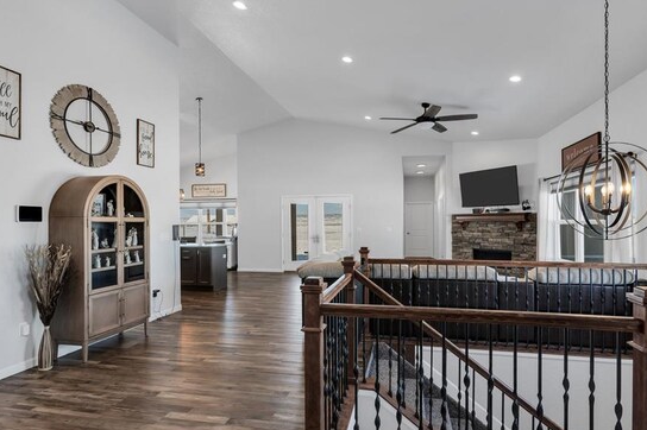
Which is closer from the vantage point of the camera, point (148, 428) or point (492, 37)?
point (148, 428)

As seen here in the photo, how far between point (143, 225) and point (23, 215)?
1.22 m

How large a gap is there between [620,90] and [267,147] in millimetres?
7450

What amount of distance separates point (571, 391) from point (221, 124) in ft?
27.7

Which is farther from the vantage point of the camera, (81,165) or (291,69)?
(291,69)

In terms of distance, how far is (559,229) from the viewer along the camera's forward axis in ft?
24.1

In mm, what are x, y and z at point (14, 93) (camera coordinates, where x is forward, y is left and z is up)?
(3560, 2716, 1075)

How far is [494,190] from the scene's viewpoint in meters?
8.26

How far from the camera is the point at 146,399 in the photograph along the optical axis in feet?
9.86

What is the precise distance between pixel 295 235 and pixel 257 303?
3813mm

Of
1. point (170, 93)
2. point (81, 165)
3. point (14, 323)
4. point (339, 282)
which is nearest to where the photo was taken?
point (339, 282)

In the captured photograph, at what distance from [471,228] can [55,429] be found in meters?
7.93

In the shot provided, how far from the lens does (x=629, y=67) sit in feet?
13.8

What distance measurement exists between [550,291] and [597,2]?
278cm

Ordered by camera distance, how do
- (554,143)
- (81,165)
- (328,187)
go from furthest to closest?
(328,187) > (554,143) > (81,165)

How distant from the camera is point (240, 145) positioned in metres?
10.3

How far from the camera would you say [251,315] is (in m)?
5.58

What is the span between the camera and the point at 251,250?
10186 millimetres

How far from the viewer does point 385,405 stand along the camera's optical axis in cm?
308

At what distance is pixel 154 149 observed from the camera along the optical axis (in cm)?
537

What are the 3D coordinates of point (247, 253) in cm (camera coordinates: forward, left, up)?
(1021, 194, -100)

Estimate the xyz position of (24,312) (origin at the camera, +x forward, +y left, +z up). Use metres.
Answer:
(3.65, 2.70, -0.89)

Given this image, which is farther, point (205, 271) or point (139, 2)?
point (205, 271)
